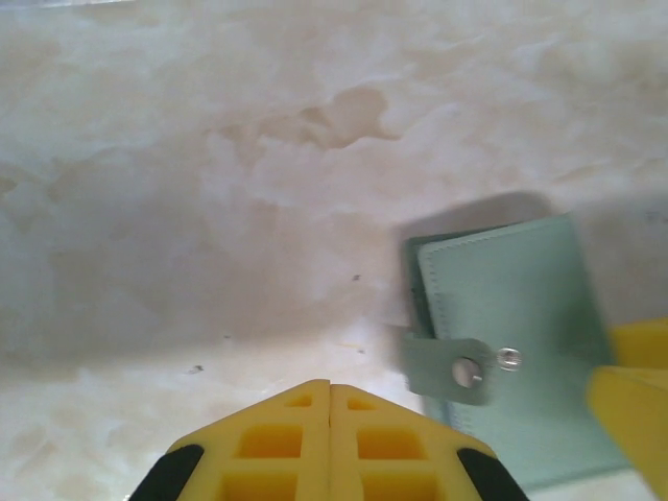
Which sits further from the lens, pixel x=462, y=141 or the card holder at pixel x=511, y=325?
pixel x=462, y=141
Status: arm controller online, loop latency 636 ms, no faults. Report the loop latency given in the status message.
636 ms
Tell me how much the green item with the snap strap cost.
Can't tell from the photo.
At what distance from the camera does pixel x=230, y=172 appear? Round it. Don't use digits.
eighteen centimetres
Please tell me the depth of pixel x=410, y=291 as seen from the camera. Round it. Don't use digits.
eighteen centimetres
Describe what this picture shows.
A yellow gripper is above a cream and beige marbled surface, with a pale green wallet-like item with a snap strap lying at the right.
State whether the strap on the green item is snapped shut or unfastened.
Unfastened.
